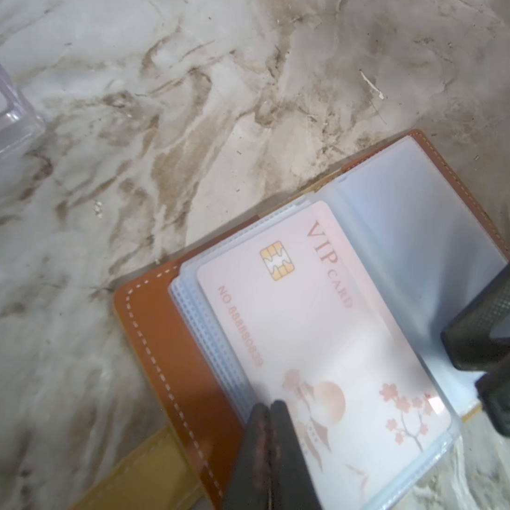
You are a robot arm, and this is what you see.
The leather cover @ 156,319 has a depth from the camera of 100 mm.
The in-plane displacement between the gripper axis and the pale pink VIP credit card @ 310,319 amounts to 15 mm right and 18 mm up.
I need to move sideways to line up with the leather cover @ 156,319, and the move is 35 mm left.
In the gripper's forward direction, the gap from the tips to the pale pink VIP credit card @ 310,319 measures 23 mm.
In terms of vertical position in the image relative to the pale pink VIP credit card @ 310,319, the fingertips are further down.
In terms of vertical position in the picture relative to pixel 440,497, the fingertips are further up.
